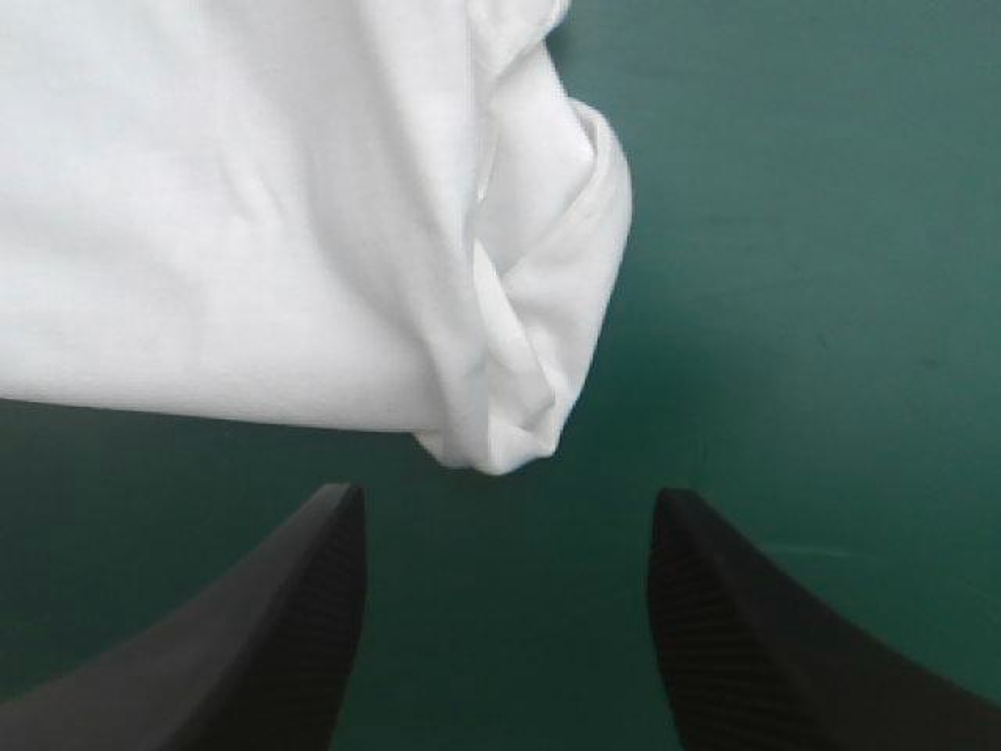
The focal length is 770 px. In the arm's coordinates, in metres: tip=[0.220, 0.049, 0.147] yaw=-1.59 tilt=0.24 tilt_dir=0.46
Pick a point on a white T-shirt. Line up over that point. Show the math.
White T-shirt: pixel (297, 212)
Going straight down, the gripper lands at: (532, 441)
Gap right in the picture ≈ -0.057 m
Gap up in the picture ≈ 0.052 m
Picture right, in the arm's axes = (cos(yaw), sin(yaw)) = (cos(-1.59), sin(-1.59)) = (-0.019, -1.000)
Picture up, in the arm's axes = (-sin(yaw), cos(yaw)) = (1.000, -0.019)
Move = gap right · picture right + gap up · picture up = -0.057 · (-0.019, -1.000) + 0.052 · (1.000, -0.019) = (0.053, 0.056) m
Goal = tip + move = (0.220, 0.049) + (0.053, 0.056) = (0.273, 0.105) m
Length of the move = √(0.053² + 0.056²) = 0.077 m
Lined up already (within 0.02 m)? 0.077 ≥ 0.02, so no
